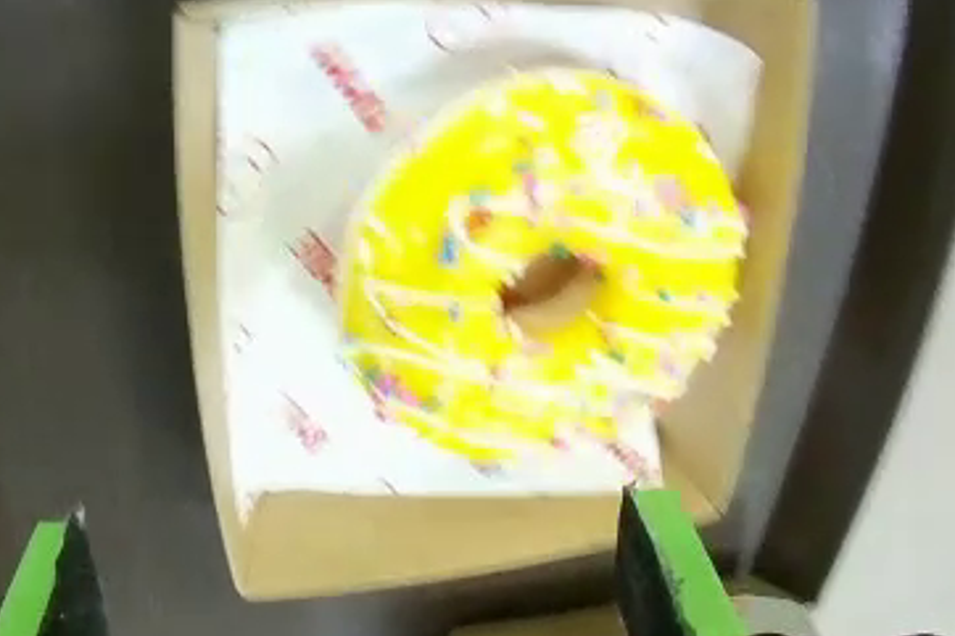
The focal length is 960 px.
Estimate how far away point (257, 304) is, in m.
0.22
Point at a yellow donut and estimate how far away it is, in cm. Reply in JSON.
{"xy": [544, 254], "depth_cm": 20.8}
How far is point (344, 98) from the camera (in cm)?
20.7
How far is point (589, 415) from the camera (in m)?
0.23
